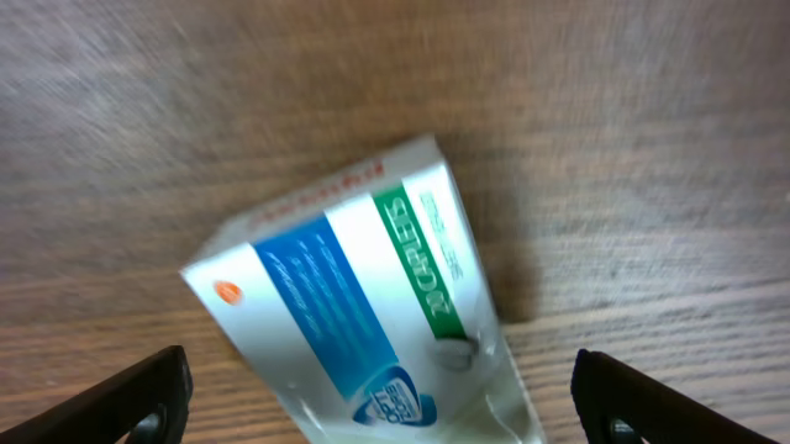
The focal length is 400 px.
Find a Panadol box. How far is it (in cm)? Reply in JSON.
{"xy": [336, 279], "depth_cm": 7.1}
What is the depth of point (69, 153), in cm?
8.7
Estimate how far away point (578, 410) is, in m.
0.09
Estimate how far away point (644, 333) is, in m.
0.11
